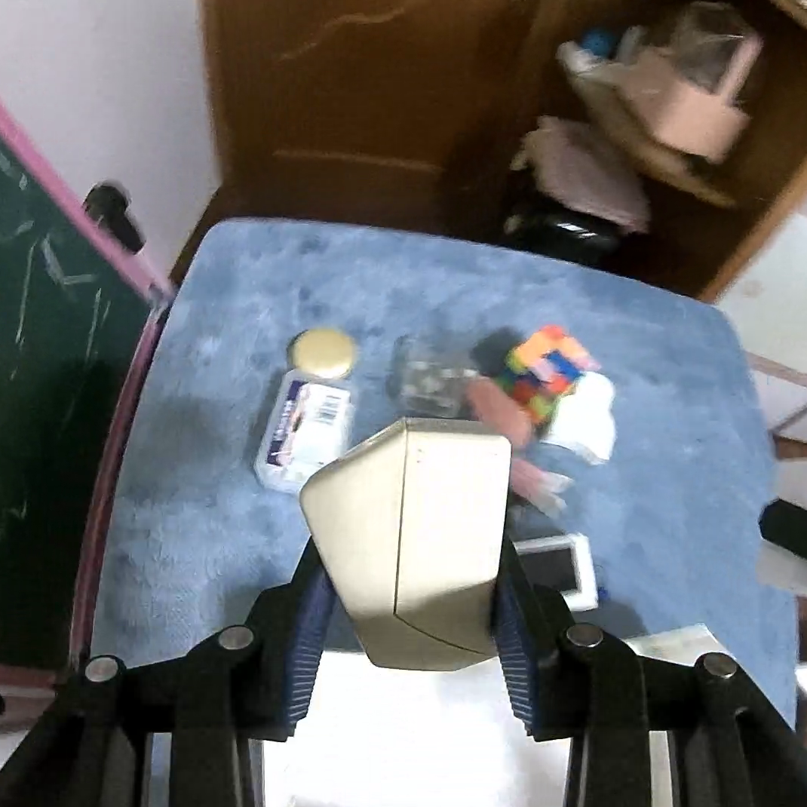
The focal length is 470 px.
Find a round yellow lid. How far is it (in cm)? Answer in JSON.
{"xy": [323, 354], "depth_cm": 37.4}
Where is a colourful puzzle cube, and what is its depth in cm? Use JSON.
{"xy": [549, 372], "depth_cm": 35.4}
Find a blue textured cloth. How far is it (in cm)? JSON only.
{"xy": [225, 523], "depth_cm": 32.1}
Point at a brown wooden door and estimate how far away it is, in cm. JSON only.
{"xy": [360, 70], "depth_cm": 95.1}
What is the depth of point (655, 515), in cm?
37.1
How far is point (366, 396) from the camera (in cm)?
38.0
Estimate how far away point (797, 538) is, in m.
0.134
